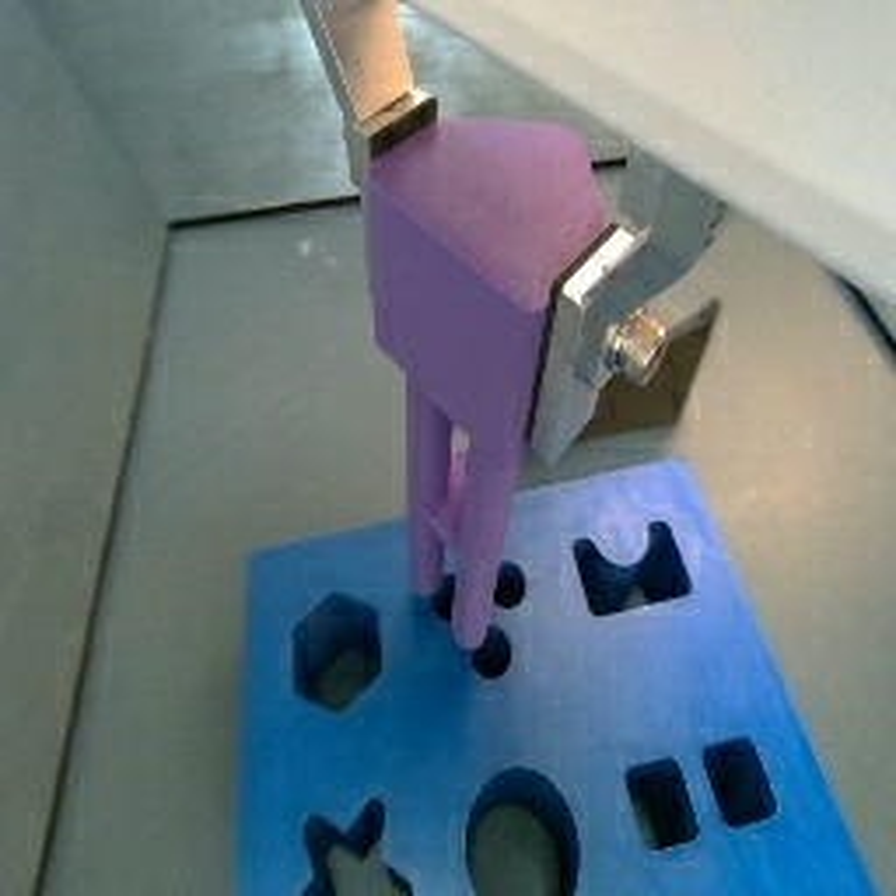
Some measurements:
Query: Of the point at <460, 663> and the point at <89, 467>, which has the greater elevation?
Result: point at <460, 663>
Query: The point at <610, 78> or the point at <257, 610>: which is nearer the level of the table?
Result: point at <257, 610>
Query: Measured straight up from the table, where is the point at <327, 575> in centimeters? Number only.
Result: 4.9
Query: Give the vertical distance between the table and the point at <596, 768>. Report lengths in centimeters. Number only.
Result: 4.9
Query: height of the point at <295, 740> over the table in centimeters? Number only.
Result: 4.9
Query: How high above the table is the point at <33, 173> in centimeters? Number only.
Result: 8.6
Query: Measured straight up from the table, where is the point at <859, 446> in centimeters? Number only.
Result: 0.0
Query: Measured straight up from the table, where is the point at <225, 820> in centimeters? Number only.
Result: 0.0
